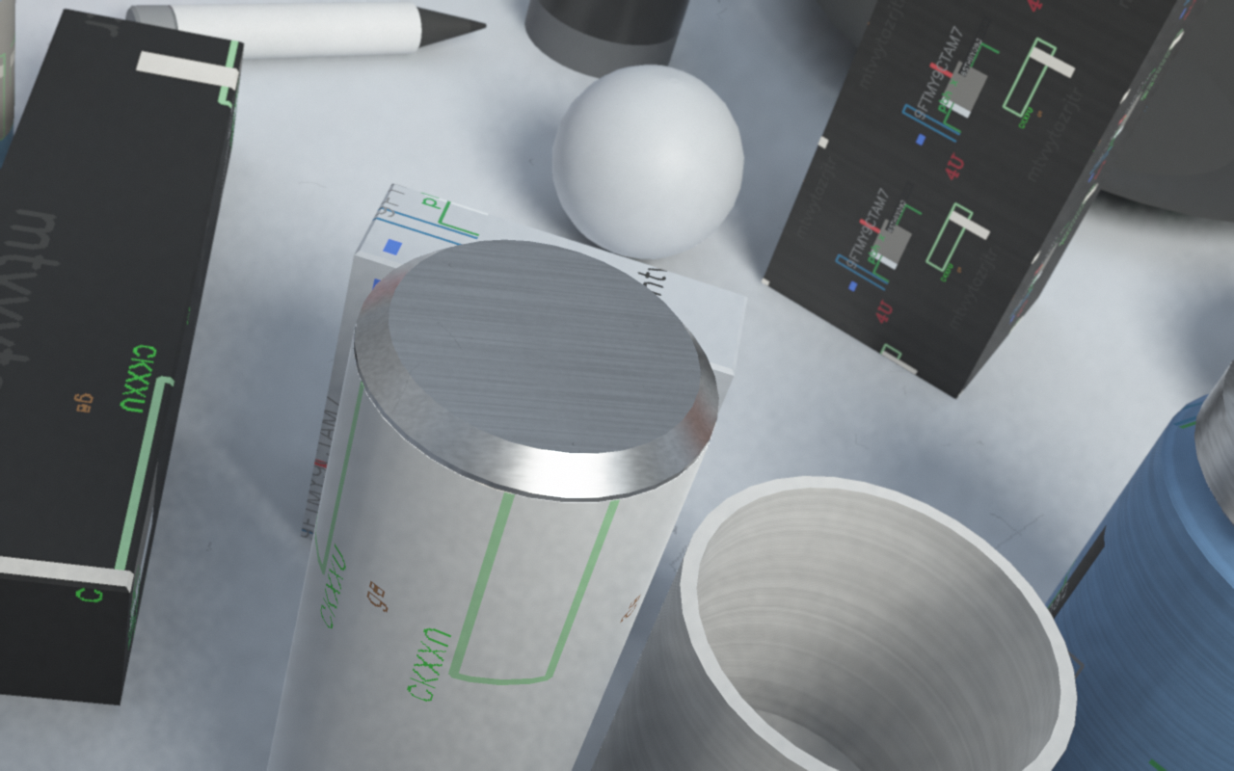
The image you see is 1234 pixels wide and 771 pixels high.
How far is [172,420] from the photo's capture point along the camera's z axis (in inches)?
13.62

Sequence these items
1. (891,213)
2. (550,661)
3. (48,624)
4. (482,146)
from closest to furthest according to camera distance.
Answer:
(550,661)
(48,624)
(891,213)
(482,146)

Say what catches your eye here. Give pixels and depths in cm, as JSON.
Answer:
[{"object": "box", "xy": [99, 332], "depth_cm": 33.4}, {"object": "marker", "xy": [312, 26], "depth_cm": 49.3}]

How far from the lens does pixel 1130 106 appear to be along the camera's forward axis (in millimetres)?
419

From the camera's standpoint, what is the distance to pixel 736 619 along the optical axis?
0.323 metres

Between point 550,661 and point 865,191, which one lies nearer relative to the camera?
point 550,661

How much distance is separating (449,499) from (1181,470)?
0.530 ft

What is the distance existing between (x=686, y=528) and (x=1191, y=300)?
24.4 cm

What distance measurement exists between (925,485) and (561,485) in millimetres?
244

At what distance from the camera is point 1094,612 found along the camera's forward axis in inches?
12.39

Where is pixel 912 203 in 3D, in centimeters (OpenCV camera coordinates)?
(8.3, -5.1, 43.6)

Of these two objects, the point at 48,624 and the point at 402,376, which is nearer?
the point at 402,376

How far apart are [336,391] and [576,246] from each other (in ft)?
0.193

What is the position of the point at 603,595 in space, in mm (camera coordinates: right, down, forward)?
(-2, 30, 221)

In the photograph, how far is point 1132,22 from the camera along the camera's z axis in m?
0.381

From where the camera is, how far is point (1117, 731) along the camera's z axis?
1.014 feet

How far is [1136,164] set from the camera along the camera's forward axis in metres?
0.594

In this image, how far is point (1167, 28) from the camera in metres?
0.390
